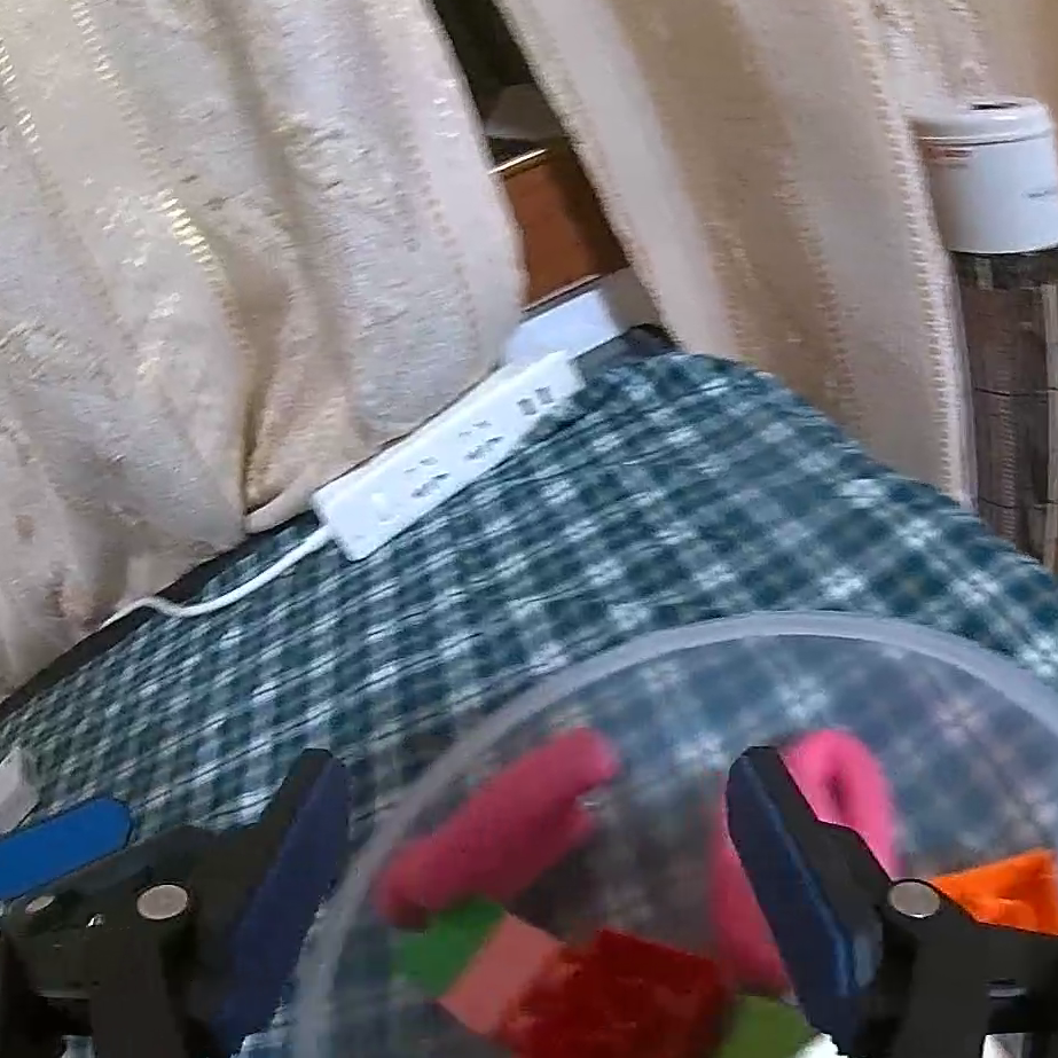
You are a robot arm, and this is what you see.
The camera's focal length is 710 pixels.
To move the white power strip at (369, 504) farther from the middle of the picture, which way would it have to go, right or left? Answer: left
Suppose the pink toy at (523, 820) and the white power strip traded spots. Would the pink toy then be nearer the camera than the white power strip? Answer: no
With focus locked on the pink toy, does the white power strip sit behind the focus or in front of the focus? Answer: behind the focus
